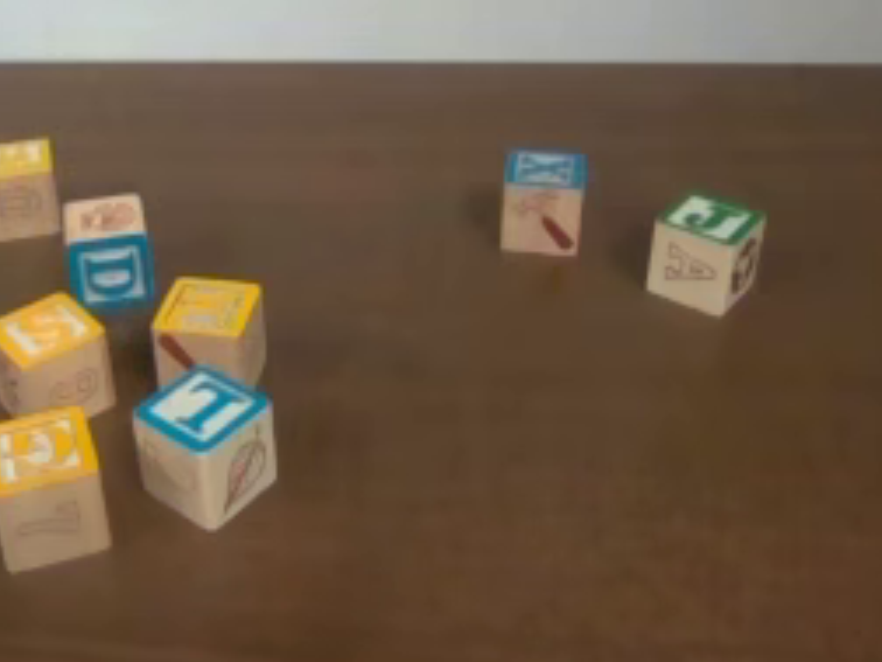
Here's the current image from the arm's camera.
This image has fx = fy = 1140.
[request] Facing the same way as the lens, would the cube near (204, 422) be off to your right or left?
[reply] left
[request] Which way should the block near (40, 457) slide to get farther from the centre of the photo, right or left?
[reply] left
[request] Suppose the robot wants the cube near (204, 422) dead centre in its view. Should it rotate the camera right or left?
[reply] left
